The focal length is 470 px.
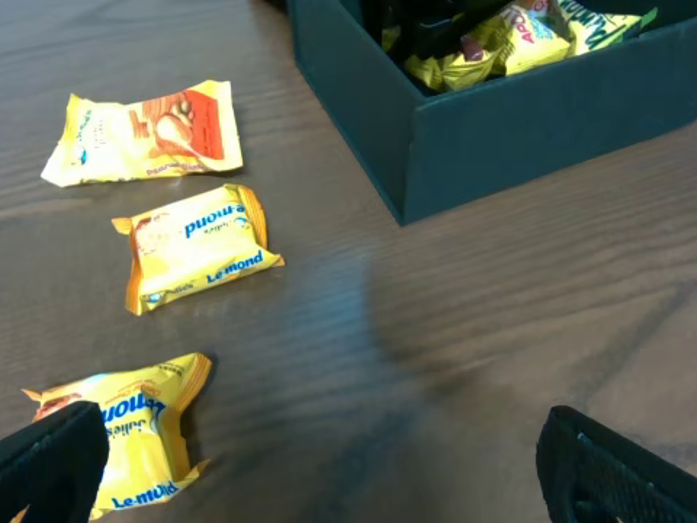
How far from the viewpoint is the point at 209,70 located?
363mm

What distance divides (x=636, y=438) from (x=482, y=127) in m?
0.148

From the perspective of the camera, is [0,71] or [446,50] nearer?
[446,50]

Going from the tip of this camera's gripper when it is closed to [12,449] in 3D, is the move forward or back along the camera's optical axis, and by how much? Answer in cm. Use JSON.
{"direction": "back", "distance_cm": 2.7}

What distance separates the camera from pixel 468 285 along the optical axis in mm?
241

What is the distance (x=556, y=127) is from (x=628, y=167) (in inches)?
2.72

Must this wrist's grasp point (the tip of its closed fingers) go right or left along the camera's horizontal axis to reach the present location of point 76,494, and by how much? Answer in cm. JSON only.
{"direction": "left", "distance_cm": 4.4}

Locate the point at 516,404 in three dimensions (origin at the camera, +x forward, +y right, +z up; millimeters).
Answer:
(205, 71, -61)

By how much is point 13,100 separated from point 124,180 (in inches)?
6.05

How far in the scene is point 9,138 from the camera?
1.061 ft

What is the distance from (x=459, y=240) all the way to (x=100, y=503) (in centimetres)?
20.4

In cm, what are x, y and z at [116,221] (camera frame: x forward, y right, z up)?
(26.6, -13.5, 2.3)

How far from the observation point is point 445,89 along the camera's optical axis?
0.974 feet

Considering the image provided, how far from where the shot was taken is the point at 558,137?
0.258 meters

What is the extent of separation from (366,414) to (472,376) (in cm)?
5.0

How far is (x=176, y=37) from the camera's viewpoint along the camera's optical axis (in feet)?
1.297

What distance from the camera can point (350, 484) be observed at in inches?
7.37

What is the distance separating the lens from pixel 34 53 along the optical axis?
0.391m

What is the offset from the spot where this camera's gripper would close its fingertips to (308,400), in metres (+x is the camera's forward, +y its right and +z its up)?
(0.113, -0.011, -0.027)

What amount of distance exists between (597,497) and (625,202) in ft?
0.761

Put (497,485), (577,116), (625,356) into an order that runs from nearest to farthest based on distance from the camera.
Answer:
(497,485) → (625,356) → (577,116)

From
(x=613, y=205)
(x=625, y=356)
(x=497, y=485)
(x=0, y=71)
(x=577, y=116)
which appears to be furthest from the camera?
(x=0, y=71)

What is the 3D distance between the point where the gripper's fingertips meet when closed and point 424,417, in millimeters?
119

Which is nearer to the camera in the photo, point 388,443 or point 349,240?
point 388,443

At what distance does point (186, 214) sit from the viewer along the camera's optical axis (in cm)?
24.2

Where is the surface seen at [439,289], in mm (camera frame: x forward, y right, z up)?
(240, 45, -14)

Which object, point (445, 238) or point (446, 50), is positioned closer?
point (445, 238)
